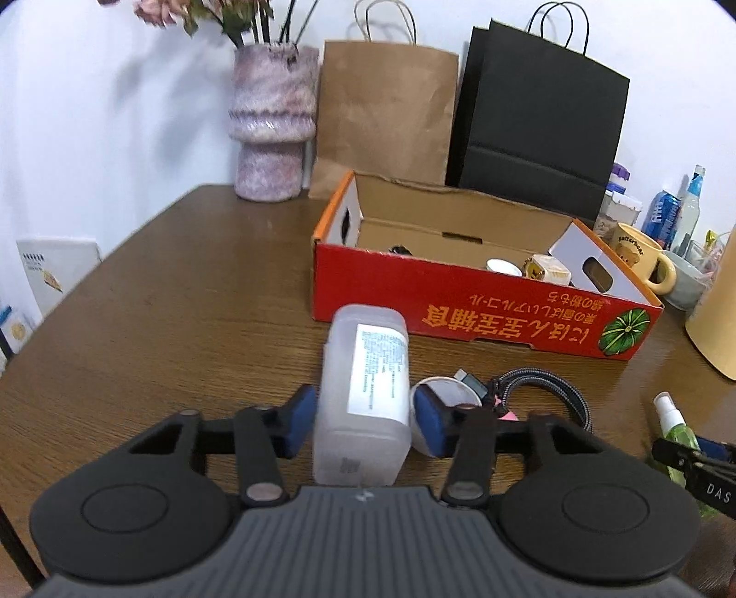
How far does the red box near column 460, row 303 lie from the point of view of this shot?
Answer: 25 cm.
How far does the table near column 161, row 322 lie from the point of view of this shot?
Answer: 25 cm.
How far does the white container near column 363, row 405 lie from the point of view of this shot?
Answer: 13 cm.
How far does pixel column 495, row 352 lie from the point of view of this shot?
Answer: 27 cm.
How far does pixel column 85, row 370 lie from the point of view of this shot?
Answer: 19 cm.
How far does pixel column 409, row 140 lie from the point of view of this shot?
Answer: 46 cm.
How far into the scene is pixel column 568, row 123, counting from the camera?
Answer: 39 cm.
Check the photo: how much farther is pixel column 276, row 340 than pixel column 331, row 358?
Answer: 10 cm.
